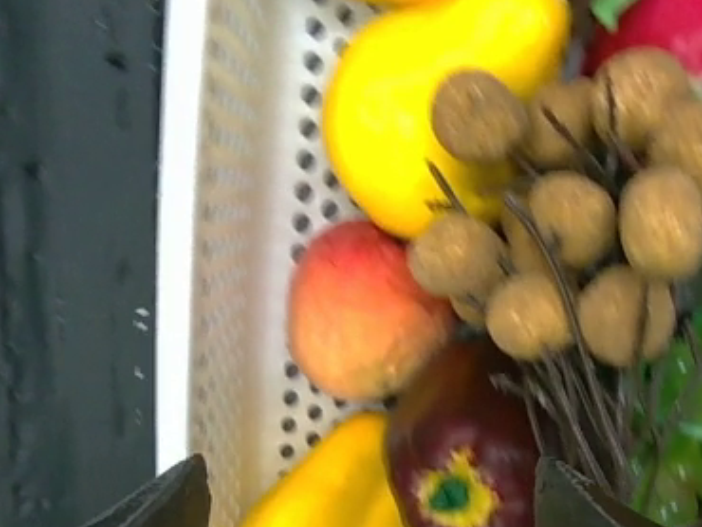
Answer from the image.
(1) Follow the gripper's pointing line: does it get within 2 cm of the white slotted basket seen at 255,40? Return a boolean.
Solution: false
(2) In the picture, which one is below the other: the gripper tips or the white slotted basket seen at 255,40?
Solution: the gripper tips
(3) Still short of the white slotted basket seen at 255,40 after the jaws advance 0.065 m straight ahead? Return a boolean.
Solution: true
